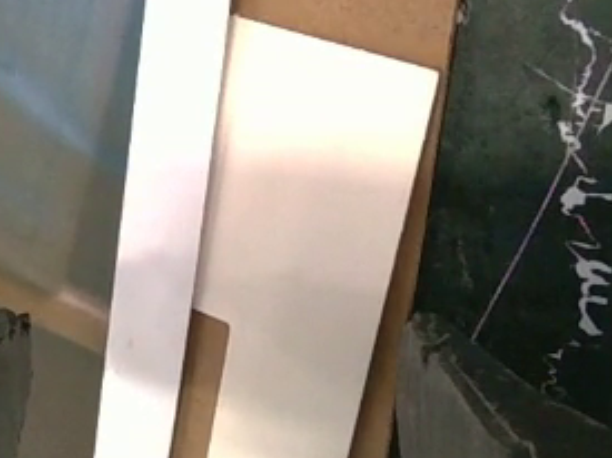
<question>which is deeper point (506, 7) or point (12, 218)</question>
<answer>point (12, 218)</answer>
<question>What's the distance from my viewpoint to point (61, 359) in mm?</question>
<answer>179 mm</answer>
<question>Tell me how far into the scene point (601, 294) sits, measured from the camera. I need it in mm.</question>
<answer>141 mm</answer>
